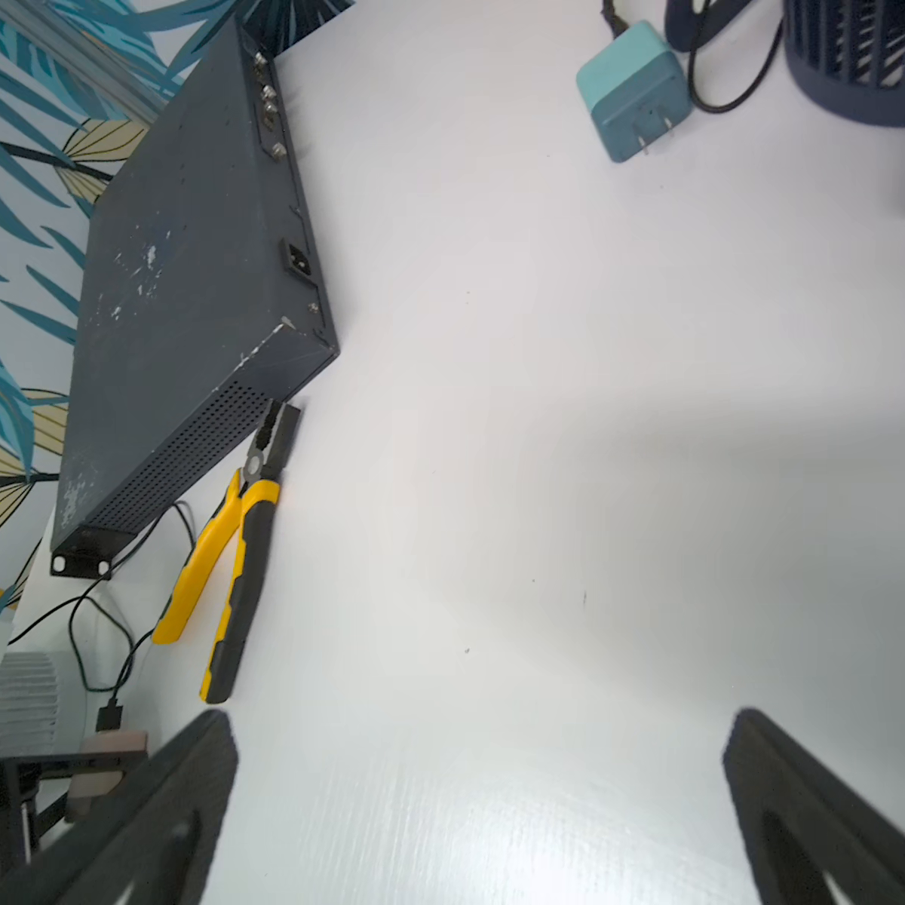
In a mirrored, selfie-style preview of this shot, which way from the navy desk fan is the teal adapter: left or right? right
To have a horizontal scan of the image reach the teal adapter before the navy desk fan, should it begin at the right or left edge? left
